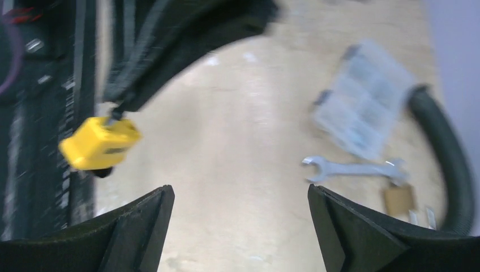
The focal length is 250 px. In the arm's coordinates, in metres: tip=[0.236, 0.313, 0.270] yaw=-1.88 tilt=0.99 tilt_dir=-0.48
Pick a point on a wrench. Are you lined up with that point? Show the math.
Wrench: at (330, 168)
Spot straight below the gripper: (199, 198)
Gap right in the picture ≈ 0.234 m
Gap up in the picture ≈ 0.052 m
Picture right, in the arm's axes = (cos(yaw), sin(yaw)) = (cos(-1.88), sin(-1.88)) = (-0.304, -0.953)
Picture up, in the arm's axes = (-sin(yaw), cos(yaw)) = (0.953, -0.304)
Move = gap right × picture right + gap up × picture up = 0.234 × (-0.304, -0.953) + 0.052 × (0.953, -0.304) = (-0.022, -0.239) m
Goal = tip + move = (0.236, 0.313) + (-0.022, -0.239) = (0.214, 0.074) m
Distance to move = √((-0.022)² + (-0.239)²) = 0.240 m
Lined up (within 0.02 m)? 0.240 ≥ 0.02, so no
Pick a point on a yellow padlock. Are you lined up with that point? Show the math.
Yellow padlock: at (94, 150)
Spot straight below the gripper: (199, 198)
Gap right in the picture ≈ -0.097 m
Gap up in the picture ≈ 0.035 m
Picture right, in the arm's axes = (cos(yaw), sin(yaw)) = (cos(-1.88), sin(-1.88)) = (-0.304, -0.953)
Picture up, in the arm's axes = (-sin(yaw), cos(yaw)) = (0.953, -0.304)
Move = gap right × picture right + gap up × picture up = -0.097 × (-0.304, -0.953) + 0.035 × (0.953, -0.304) = (0.063, 0.082) m
Goal = tip + move = (0.236, 0.313) + (0.063, 0.082) = (0.299, 0.395) m
Distance to move = √(0.063² + 0.082²) = 0.103 m
Lined up (within 0.02 m)? 0.103 ≥ 0.02, so no
